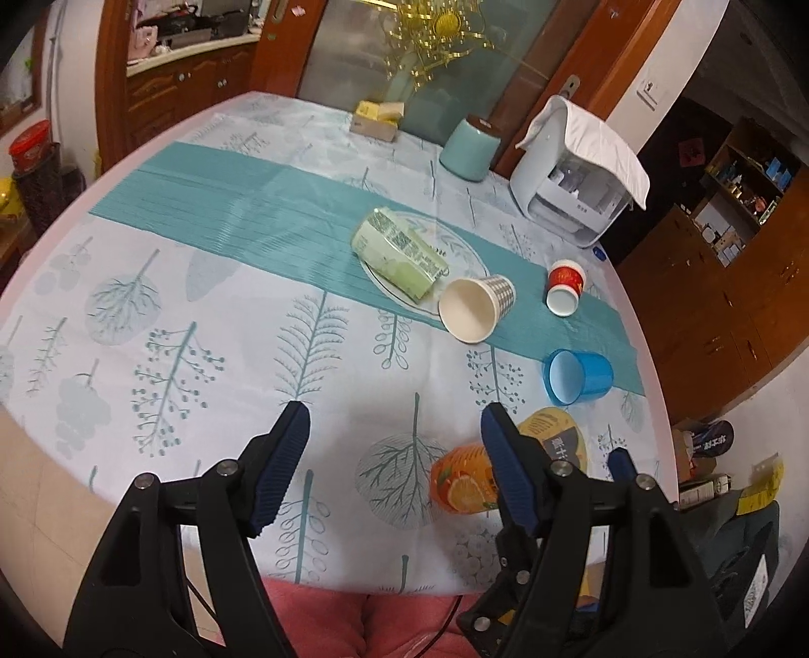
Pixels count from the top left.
In pixel coordinates where y counts downward from the top row, which of the teal canister or the green cup near (400, 256) has the smaller y value?
Answer:
The teal canister
Which way, right or left in the camera view, would the green cup near (400, 256) need to slide to close the horizontal gap with the red cup near (564, 286)?
Answer:
Right
With two side-by-side cameras at this spot, which would have the bigger pixel offset between views: the teal canister or the checked paper cup near (476, 309)?
Answer:
The checked paper cup
Reading the image line by line, starting at the top like a page of text, which of the teal canister or the blue cup near (577, 377) comes later?
Answer:
The blue cup
A laser rangefinder at the camera fires one pulse that strikes both the teal canister and the checked paper cup near (476, 309). Does the reflection off the teal canister come back later?
Answer:
Yes
If this image were projected onto a thin screen and watched from behind the screen, would the blue cup near (577, 377) appear to the left or right of the green cup near (400, 256)?
Answer:
Left
